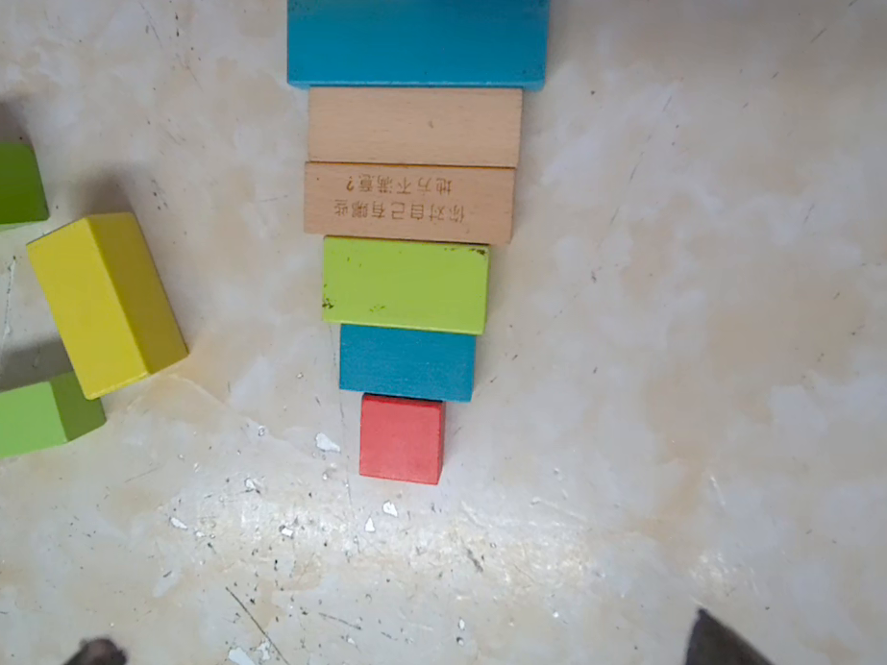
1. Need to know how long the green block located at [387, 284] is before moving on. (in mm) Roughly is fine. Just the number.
59
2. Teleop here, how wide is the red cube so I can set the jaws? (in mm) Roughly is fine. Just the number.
31
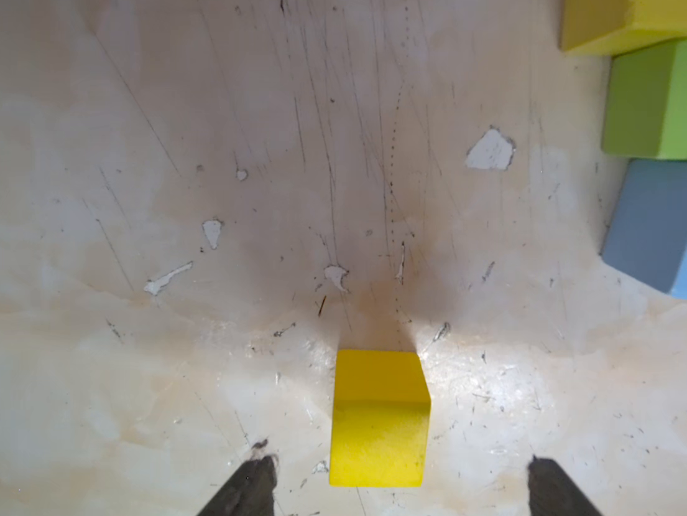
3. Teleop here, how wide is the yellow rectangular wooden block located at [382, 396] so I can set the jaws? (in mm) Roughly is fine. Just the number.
24
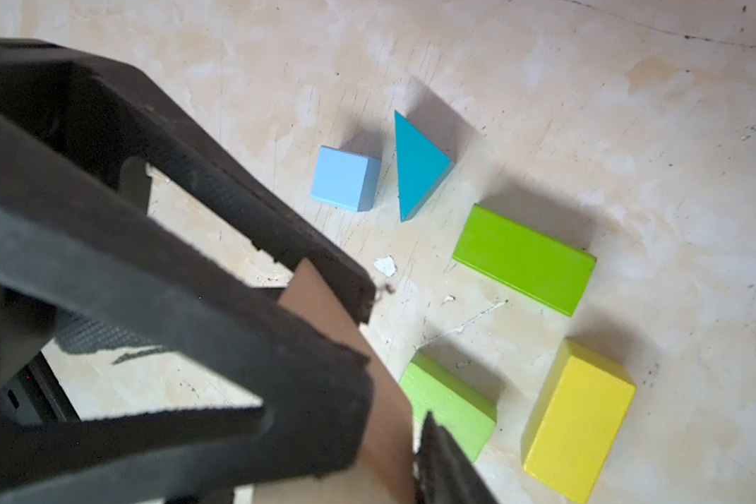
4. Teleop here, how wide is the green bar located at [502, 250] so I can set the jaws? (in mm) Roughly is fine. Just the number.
28
